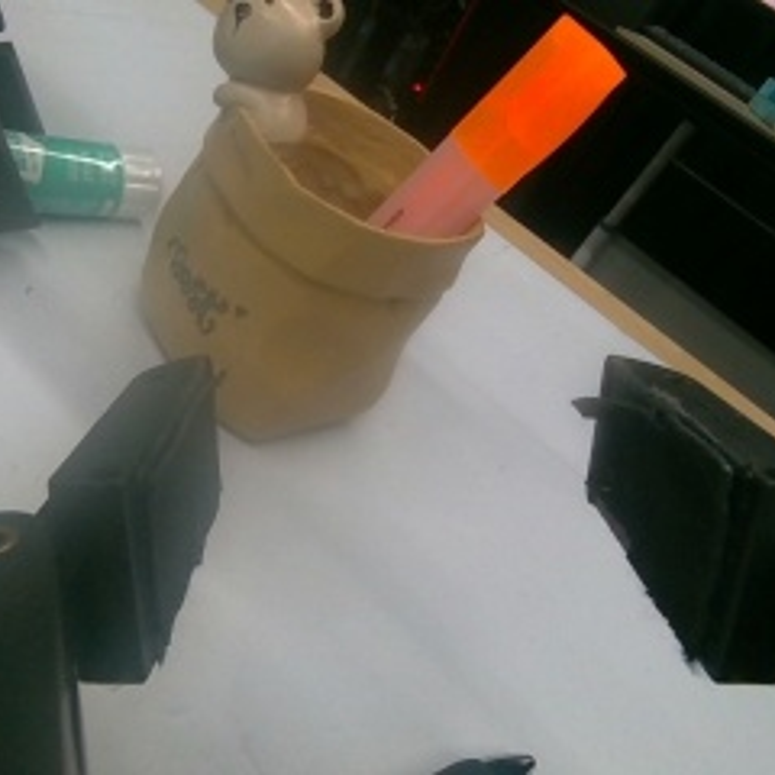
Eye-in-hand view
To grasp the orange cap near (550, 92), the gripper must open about 21mm.
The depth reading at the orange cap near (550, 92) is 167mm.
